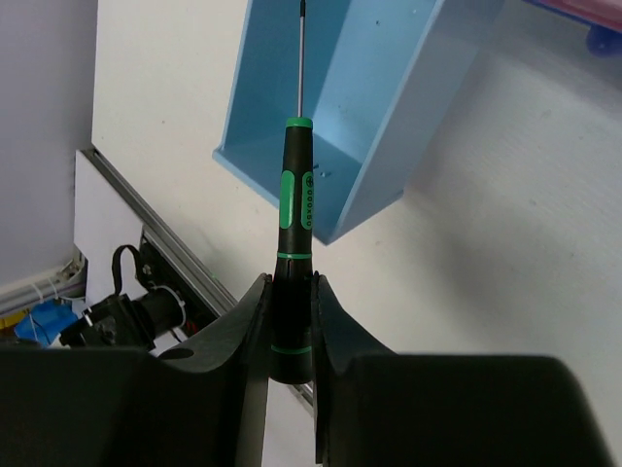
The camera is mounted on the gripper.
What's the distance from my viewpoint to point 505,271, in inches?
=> 10.6 inches.
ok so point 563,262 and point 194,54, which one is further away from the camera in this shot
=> Point 194,54.
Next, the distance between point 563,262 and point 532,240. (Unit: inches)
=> 0.9 inches.
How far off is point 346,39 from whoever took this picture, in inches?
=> 7.7 inches.
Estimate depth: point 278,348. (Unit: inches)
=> 5.4 inches.
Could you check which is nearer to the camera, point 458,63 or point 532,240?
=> Point 458,63.
